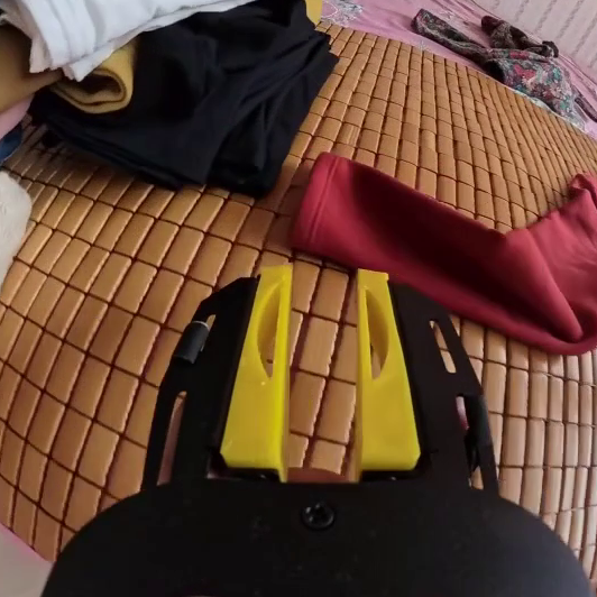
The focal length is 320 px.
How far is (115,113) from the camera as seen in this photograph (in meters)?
0.197

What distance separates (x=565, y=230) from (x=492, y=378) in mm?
233

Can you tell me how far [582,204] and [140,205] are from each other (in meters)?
0.526

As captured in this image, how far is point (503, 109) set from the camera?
1.386ft

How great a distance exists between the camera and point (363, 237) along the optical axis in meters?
0.246

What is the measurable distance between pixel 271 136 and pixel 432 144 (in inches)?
8.14

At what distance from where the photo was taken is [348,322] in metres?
0.234

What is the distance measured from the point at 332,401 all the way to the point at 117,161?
250mm

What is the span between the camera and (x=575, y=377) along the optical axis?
8.86 inches

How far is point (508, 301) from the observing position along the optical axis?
0.234 m

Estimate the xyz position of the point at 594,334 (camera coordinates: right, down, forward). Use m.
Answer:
(0.294, 0.046, 0.228)

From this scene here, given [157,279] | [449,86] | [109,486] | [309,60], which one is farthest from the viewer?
[449,86]

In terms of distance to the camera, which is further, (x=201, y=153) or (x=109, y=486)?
(x=201, y=153)

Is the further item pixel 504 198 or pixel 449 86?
pixel 449 86

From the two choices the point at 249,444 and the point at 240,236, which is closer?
the point at 249,444

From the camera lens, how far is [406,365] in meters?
0.083

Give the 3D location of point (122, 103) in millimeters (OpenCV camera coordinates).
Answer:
(-133, -137, 184)

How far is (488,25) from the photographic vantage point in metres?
0.633

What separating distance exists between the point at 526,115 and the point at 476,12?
893 millimetres

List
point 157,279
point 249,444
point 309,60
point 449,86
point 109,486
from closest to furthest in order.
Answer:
point 249,444 < point 109,486 < point 157,279 < point 309,60 < point 449,86

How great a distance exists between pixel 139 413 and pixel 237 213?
6.79 inches

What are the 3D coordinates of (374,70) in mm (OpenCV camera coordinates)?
(114, -360, 406)

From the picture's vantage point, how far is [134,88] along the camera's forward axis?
0.183m
